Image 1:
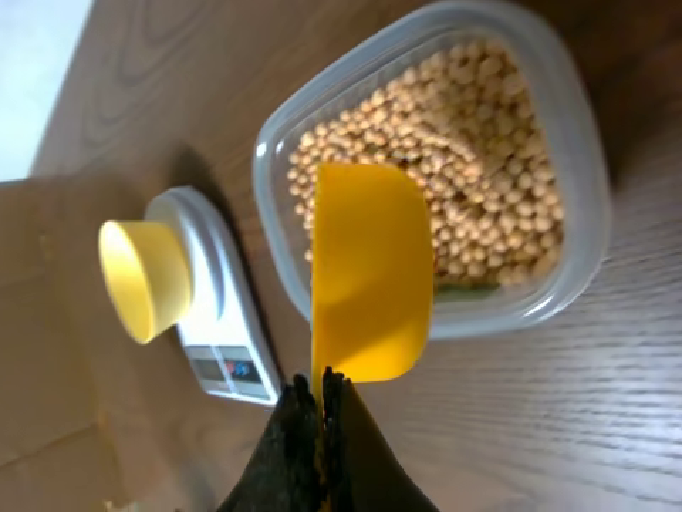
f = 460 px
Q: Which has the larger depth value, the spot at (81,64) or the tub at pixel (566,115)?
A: The spot at (81,64)
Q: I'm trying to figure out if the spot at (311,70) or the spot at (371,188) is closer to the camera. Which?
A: The spot at (371,188)
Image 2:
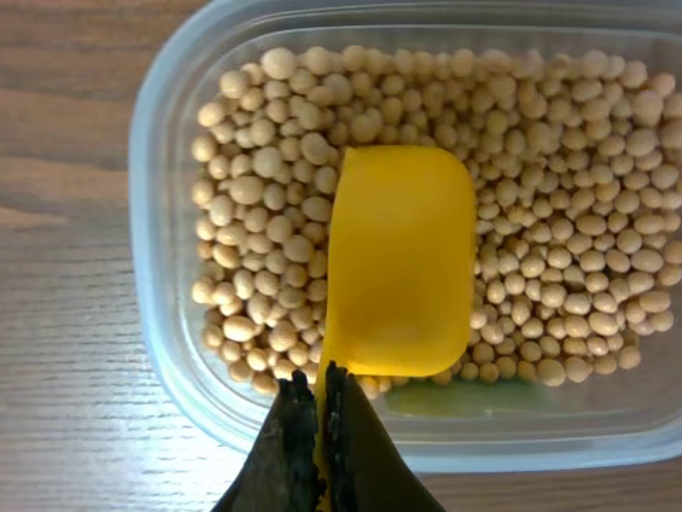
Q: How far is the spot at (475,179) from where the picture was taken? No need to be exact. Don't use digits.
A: Thirteen centimetres
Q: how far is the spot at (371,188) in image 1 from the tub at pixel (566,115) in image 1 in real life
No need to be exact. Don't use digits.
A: Seven centimetres
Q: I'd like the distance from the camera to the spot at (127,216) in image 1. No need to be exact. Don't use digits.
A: Sixty-one centimetres
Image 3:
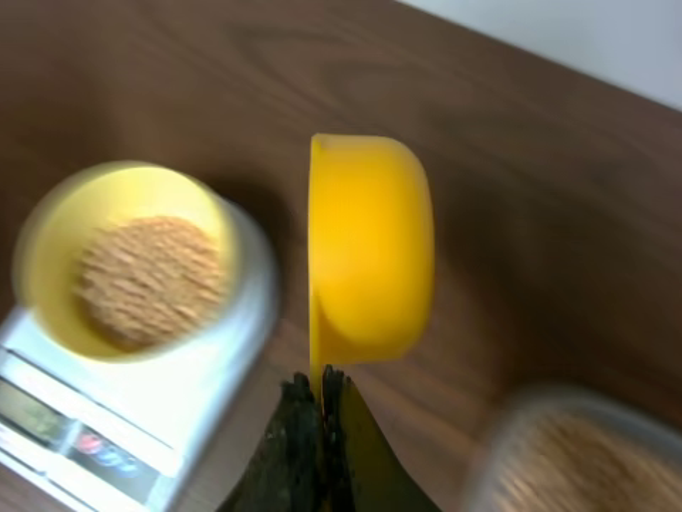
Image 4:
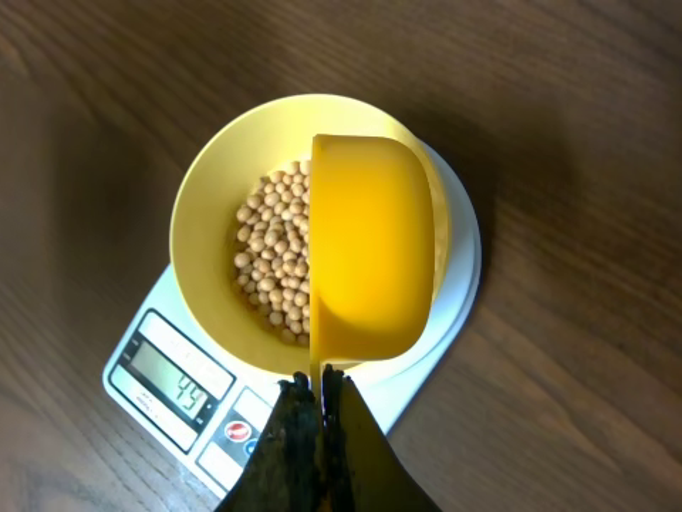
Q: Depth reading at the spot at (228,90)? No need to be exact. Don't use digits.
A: Thirty centimetres
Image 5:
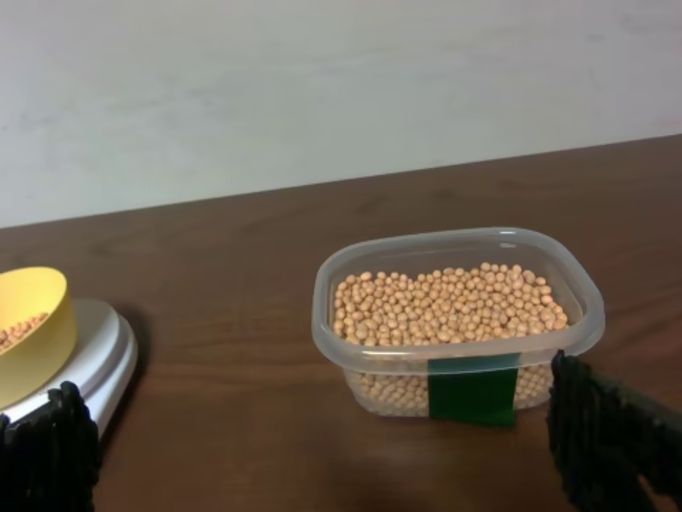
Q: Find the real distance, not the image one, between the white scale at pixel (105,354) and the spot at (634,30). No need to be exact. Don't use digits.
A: Sixty-two centimetres
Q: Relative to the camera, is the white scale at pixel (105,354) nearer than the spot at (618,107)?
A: Yes
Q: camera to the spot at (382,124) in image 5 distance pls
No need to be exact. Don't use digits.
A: Fifty-seven centimetres
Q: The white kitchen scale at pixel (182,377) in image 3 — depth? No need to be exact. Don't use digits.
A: Twenty-nine centimetres
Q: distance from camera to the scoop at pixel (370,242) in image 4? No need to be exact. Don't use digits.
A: Ten centimetres
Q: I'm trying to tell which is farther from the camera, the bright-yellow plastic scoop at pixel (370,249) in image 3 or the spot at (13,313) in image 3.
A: The spot at (13,313) in image 3
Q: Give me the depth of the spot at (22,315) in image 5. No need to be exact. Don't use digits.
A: Thirty-five centimetres
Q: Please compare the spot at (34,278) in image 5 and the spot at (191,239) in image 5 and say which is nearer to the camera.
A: The spot at (34,278) in image 5
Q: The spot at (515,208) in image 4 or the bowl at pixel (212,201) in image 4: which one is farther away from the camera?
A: The spot at (515,208) in image 4
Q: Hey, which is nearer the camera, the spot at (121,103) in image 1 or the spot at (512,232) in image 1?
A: The spot at (512,232) in image 1
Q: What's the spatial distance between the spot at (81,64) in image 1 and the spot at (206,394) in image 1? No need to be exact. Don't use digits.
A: Forty-seven centimetres
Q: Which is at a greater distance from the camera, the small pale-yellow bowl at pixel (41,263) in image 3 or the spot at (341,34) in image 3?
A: The spot at (341,34) in image 3
